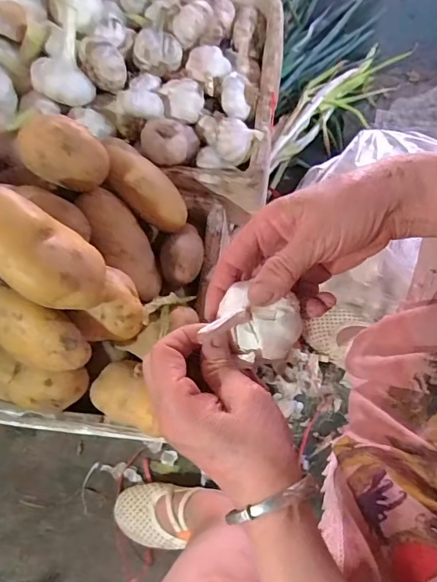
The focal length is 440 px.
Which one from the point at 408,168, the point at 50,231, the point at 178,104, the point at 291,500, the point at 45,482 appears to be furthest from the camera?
the point at 45,482

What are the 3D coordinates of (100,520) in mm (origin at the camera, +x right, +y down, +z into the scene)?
(-193, 378, 704)

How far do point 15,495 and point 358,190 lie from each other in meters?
0.75

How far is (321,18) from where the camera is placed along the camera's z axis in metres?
0.98

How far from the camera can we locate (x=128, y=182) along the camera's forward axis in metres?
0.52

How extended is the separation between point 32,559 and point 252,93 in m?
0.77

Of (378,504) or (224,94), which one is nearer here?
(378,504)

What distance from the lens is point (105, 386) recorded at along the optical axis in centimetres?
49.1

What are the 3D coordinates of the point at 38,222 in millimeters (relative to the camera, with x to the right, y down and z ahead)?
(-148, -52, 413)

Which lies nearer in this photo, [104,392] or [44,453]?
[104,392]

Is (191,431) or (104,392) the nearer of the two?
(191,431)

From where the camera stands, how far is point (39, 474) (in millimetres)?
746

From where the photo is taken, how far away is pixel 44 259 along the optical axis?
40.2 centimetres

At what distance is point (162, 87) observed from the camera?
609 millimetres

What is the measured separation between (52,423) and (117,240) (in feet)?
0.71

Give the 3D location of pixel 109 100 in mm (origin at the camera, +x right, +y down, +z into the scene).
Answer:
(-133, -234, 642)

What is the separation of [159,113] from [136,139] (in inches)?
1.63

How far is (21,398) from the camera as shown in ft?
1.59

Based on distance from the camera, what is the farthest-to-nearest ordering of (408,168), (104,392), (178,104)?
(178,104) > (104,392) > (408,168)

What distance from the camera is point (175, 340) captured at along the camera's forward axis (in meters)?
0.28

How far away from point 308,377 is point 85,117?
48.2 cm

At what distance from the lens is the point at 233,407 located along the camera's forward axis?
25.4cm

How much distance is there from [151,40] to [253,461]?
0.54 metres
